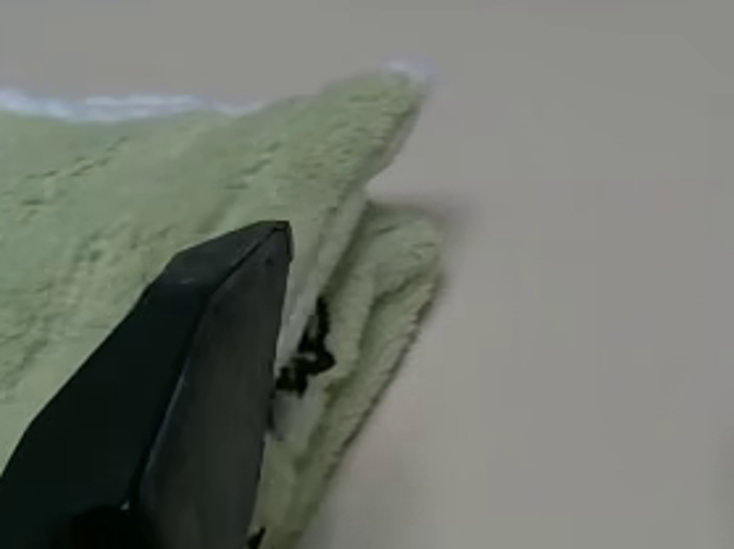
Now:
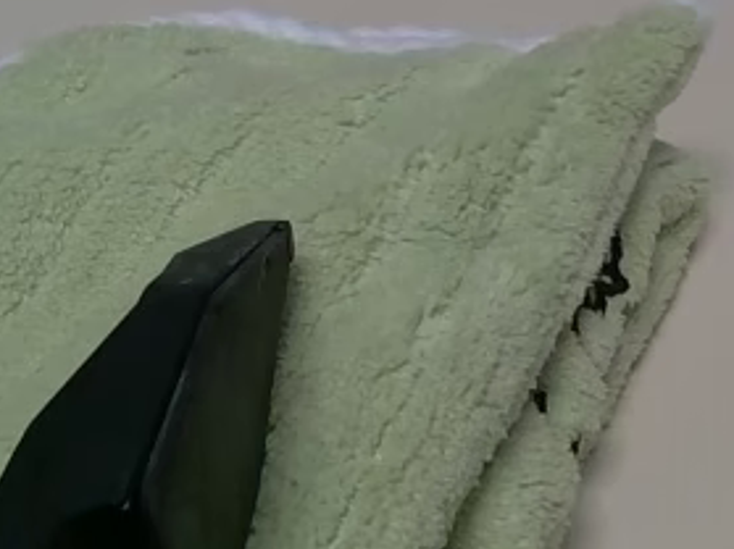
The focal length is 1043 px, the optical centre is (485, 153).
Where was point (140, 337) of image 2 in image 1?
on the gripper
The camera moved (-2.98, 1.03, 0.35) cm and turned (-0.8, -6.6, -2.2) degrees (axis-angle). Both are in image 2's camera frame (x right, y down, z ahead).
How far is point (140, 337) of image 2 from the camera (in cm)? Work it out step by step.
Match in image 1: it moves with the camera, so can't triangulate
Depth by eye ≈ 9.0 cm
